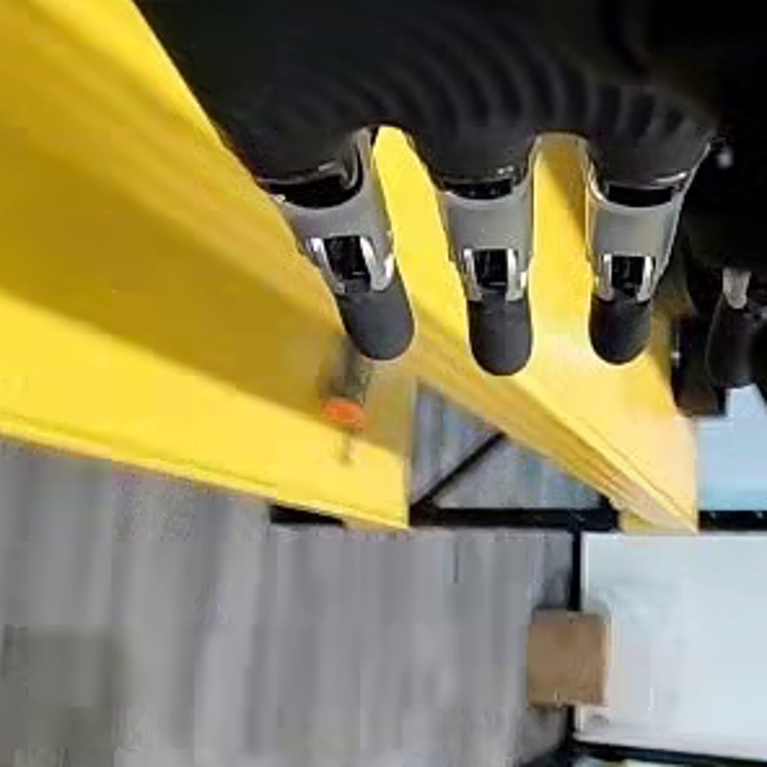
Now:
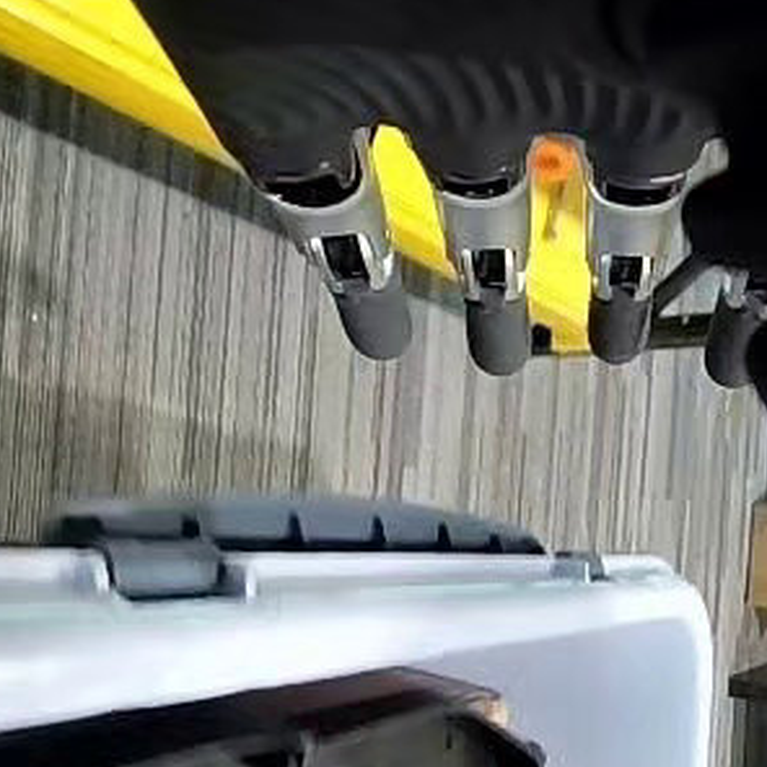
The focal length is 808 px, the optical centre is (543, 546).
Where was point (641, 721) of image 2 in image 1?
out of view
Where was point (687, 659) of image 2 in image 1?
out of view
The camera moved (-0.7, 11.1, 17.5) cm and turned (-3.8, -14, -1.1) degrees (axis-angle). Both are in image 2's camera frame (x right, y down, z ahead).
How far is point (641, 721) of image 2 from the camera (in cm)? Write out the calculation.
In image 1: out of view, so can't triangulate
Depth by eye ≈ 39.2 cm
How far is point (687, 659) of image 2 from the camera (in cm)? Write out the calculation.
In image 1: out of view, so can't triangulate
Depth by eye ≈ 38.5 cm
